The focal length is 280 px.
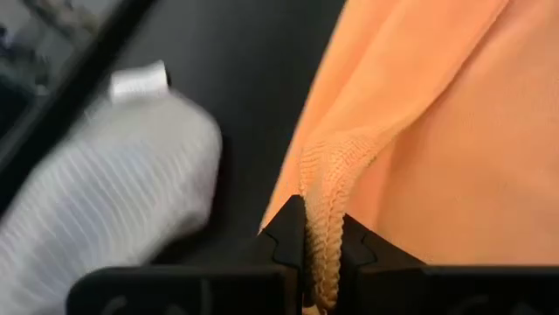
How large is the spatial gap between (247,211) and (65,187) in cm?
13.3

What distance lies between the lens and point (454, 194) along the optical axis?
13.9cm

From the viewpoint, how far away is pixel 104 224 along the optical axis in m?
0.19

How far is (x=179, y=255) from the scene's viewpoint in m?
0.18

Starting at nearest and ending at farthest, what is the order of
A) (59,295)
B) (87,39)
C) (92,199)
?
(59,295) < (92,199) < (87,39)

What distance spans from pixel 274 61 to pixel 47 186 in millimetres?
194

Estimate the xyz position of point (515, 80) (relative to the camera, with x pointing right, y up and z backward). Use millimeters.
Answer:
(126, 42, -151)

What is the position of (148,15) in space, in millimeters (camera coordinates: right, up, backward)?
(-155, 169, -328)

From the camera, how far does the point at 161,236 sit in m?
0.17

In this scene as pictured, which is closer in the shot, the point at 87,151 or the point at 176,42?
the point at 87,151

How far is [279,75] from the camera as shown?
0.723ft

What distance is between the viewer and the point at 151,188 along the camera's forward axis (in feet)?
0.63

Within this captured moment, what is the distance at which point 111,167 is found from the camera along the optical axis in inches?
8.33

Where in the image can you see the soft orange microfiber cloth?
(419, 114)

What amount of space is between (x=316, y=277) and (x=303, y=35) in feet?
0.67

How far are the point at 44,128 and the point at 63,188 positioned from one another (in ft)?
0.41

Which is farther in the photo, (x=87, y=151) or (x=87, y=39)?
(x=87, y=39)

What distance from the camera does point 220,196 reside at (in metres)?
0.19

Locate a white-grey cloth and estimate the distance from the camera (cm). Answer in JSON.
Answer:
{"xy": [104, 201], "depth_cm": 20.1}
